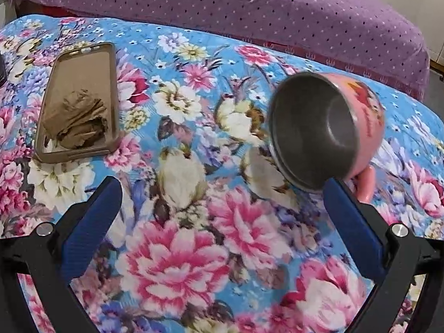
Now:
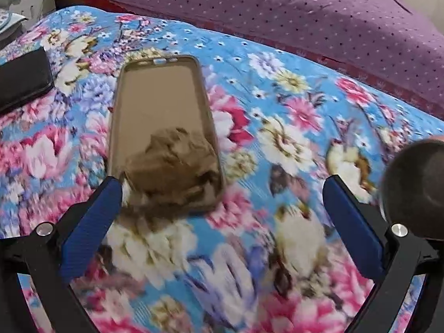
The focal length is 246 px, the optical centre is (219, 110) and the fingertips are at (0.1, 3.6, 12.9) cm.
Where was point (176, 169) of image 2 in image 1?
[70, 113]
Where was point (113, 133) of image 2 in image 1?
[44, 105]
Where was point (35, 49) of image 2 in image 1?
out of view
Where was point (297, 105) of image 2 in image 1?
[193, 70]
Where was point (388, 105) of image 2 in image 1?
[293, 65]
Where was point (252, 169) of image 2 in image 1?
[144, 121]
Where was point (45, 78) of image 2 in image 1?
[0, 73]
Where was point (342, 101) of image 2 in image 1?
[239, 63]
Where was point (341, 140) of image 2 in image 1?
[233, 94]
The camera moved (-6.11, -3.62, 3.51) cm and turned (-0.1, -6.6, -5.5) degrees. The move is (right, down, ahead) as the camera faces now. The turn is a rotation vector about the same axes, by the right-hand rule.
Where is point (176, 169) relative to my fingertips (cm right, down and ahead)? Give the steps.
Match in image 1: (70, 113)
Lens distortion: too large to triangulate
Estimated depth ≈ 11.9 cm
Right of the camera = (x − centre x) × depth / focal length = (176 − 219) × 11.9 / 246 = -2.1 cm
Down from the camera = (y − centre y) × depth / focal length = (169 − 110) × 11.9 / 246 = 2.9 cm
From the fingertips = (right, down, depth) − fingertips = (-2.1, 2.9, 11.9) − (0.1, 3.6, 12.9) = (-2.2, -0.7, -1.0) cm
If I closed now, would that point be between the fingertips? maybe
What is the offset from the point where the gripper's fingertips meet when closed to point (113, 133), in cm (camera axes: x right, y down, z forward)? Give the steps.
Match in image 1: (44, 105)
Lens distortion: too large to triangulate
Estimated depth ≈ 17.0 cm
Right of the camera ≈ -7.9 cm
Down from the camera ≈ 1.7 cm
From the fingertips = (right, down, depth) − fingertips = (-7.9, 1.7, 17.0) − (0.1, 3.6, 12.9) = (-8.0, -1.9, 4.1) cm
If I closed now, would that point be between the fingertips? no
